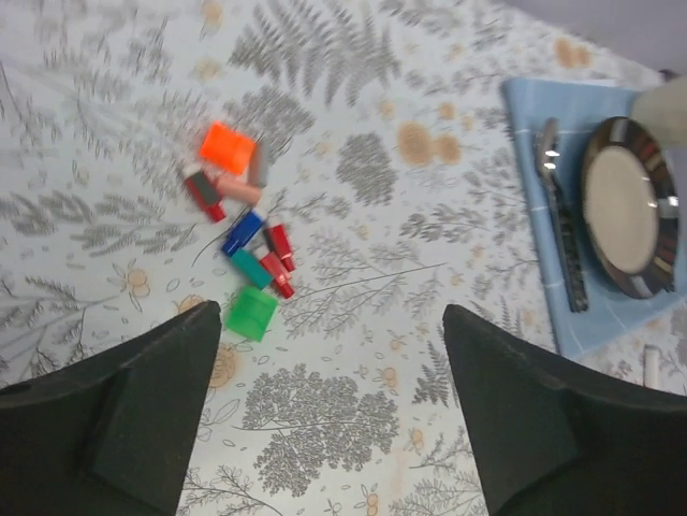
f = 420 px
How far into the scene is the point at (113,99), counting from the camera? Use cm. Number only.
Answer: 25.8
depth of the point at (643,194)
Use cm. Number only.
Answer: 54.6
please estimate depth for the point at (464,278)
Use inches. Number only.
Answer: 15.4
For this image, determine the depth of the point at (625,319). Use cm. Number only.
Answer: 49.8
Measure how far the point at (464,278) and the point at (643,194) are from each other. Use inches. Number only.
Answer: 13.4
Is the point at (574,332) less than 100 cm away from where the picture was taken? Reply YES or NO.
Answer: YES
